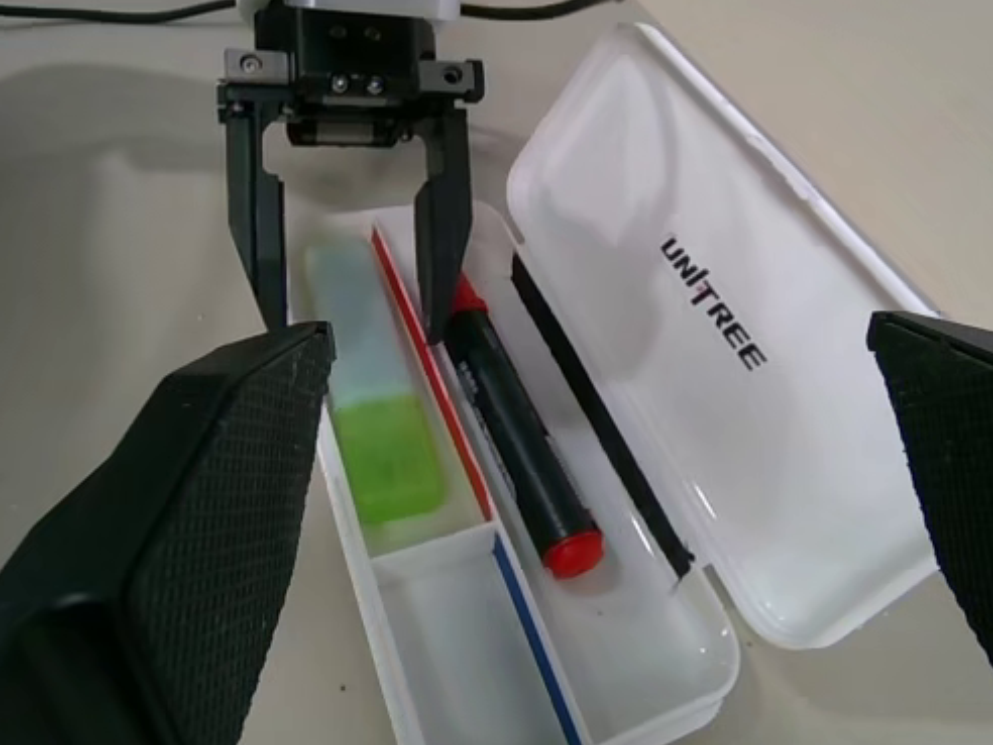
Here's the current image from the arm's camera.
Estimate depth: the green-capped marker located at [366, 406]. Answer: It's about 24.6 cm away.
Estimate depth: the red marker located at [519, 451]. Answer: It's about 24.2 cm away.
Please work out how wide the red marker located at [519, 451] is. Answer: My estimate is 1.7 cm.
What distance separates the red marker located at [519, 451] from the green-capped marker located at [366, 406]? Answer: I'd say 4.9 cm.
